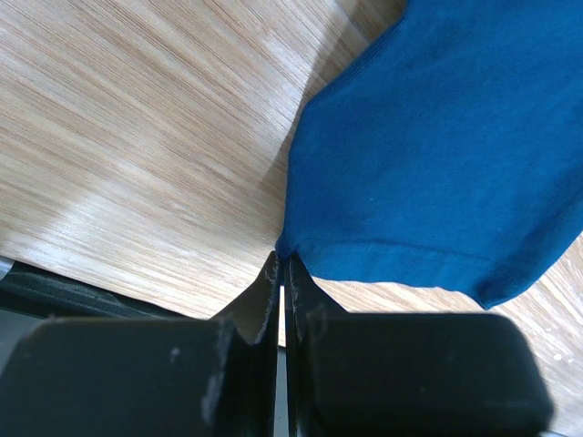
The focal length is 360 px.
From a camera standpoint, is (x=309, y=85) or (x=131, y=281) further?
(x=131, y=281)

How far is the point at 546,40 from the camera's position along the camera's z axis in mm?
125

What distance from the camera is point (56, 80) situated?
3.90 inches

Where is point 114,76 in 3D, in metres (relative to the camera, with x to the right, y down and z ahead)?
(-0.051, -0.041, 0.102)

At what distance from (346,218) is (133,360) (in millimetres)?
130

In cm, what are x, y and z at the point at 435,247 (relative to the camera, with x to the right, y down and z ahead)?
(7.3, 1.4, 18.1)

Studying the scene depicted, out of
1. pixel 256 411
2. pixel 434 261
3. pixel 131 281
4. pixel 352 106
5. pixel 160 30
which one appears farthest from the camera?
pixel 434 261

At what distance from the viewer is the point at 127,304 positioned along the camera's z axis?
0.157 metres

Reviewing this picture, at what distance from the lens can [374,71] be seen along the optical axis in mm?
118

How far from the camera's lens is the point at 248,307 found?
0.299 feet

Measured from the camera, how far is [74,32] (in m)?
0.093

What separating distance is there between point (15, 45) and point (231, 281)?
0.371 feet

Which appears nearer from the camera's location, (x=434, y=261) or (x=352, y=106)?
(x=352, y=106)

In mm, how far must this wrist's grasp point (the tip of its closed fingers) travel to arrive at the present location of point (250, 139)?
54

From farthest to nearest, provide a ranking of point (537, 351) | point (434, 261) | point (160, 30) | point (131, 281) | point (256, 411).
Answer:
point (434, 261), point (131, 281), point (160, 30), point (256, 411), point (537, 351)

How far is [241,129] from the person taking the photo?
0.121 meters

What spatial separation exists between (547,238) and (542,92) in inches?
3.61

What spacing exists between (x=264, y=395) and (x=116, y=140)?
0.091 m

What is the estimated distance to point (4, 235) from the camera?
124 mm

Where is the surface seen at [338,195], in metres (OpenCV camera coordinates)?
(0.019, -0.010, 0.148)

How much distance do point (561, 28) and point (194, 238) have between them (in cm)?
15.3

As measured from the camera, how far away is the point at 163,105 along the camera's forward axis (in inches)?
4.34

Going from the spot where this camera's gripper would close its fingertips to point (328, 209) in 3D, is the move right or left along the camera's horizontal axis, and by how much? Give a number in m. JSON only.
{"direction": "right", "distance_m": 0.018}

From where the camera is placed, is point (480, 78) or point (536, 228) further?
point (536, 228)

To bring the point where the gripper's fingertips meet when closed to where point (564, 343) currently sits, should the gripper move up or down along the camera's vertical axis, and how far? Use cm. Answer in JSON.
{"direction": "down", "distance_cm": 9.1}

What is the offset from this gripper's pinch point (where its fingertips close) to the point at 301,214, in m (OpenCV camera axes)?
(0.007, -0.021, 0.000)

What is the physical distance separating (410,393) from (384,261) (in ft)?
0.500
